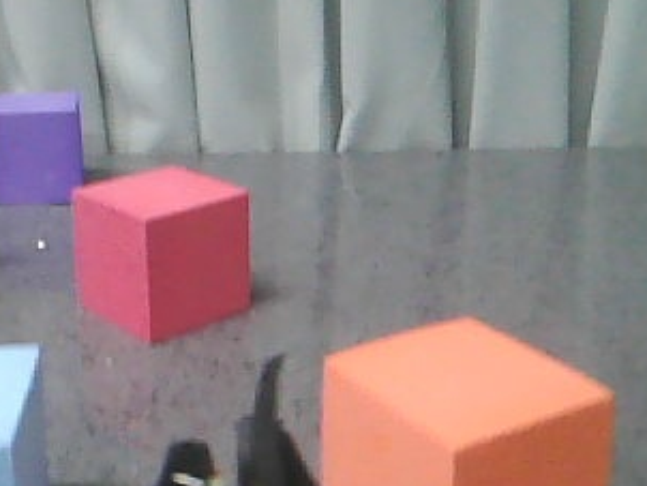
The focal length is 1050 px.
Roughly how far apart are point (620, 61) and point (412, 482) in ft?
1.848

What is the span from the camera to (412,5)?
761 millimetres

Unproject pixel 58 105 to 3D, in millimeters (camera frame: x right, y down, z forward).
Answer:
(-167, -87, 655)

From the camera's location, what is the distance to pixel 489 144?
80.7 cm

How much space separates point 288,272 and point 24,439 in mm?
272

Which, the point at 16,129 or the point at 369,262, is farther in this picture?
the point at 16,129

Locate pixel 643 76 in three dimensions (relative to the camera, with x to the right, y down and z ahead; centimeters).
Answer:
(23.1, -12.2, 79.9)

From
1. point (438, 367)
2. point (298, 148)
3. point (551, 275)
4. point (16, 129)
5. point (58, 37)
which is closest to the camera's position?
point (438, 367)

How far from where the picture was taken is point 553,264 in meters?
0.583

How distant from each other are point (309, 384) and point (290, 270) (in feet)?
0.430

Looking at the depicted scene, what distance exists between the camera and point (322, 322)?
0.502m

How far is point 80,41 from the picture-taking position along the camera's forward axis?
2.487 ft

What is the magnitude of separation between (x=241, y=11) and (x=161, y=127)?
104 millimetres

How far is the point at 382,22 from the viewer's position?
2.497 ft

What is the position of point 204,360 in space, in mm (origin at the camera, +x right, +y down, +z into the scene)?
(-52, 52, 460)

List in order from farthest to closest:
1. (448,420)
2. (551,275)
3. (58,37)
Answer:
1. (58,37)
2. (551,275)
3. (448,420)

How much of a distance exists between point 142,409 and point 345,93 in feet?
1.364

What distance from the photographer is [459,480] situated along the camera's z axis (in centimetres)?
28.5

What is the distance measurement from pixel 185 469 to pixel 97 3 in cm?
70.4

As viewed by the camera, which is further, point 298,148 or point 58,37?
point 298,148

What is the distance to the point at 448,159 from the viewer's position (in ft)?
2.557

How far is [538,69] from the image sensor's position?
79.0cm

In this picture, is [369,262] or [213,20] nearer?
[369,262]
